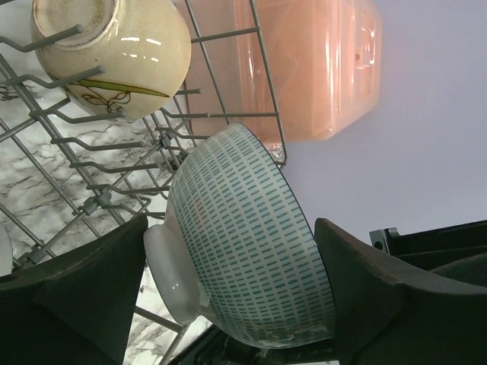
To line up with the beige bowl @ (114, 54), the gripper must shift left.
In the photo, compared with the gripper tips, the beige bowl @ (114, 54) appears higher.
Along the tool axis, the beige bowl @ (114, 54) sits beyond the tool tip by 4.3 in.
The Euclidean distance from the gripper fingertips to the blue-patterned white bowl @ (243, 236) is 1.6 in.
